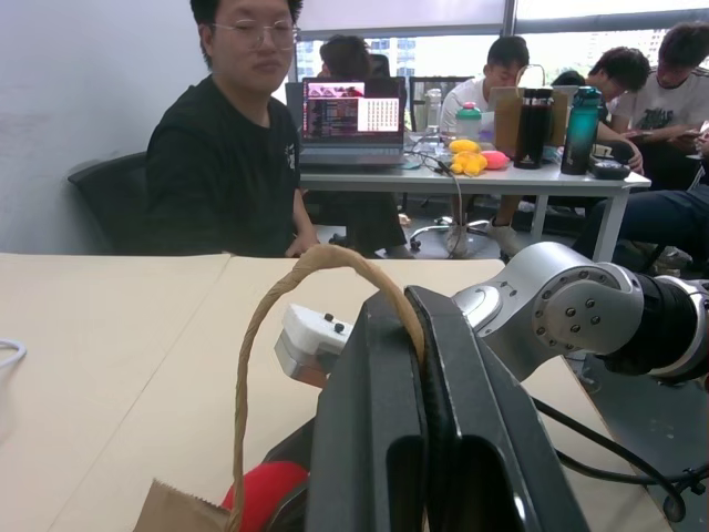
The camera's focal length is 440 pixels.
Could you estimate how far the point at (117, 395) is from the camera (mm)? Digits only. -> 439
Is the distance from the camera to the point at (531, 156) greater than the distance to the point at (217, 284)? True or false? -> True.
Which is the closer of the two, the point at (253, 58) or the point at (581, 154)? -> point at (253, 58)
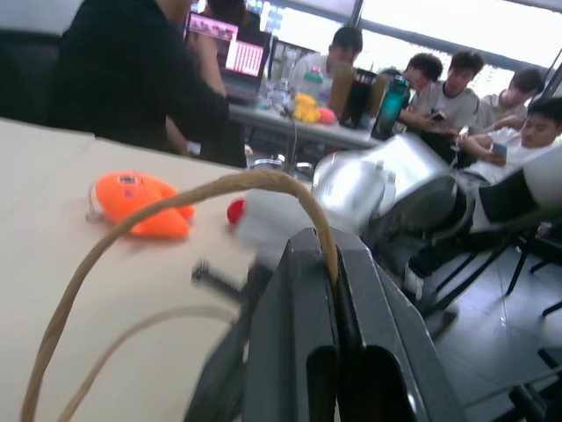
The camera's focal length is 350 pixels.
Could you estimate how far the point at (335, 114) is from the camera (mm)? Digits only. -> 1273
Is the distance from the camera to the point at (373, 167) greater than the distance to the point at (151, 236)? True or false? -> False.
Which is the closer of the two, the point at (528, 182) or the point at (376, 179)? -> point at (376, 179)
